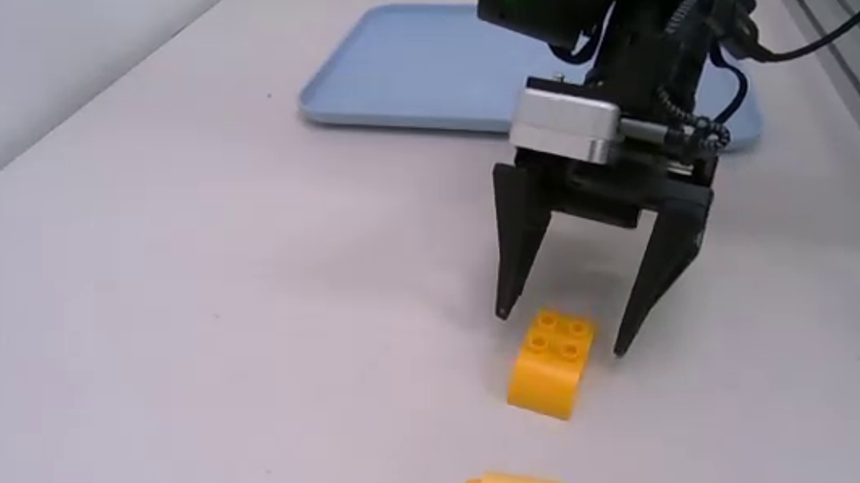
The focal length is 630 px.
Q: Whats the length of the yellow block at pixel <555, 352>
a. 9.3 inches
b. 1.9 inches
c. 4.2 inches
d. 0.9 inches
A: b. 1.9 inches
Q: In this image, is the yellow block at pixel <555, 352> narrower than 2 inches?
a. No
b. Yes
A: b. Yes
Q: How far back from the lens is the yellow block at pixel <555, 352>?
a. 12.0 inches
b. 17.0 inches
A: a. 12.0 inches
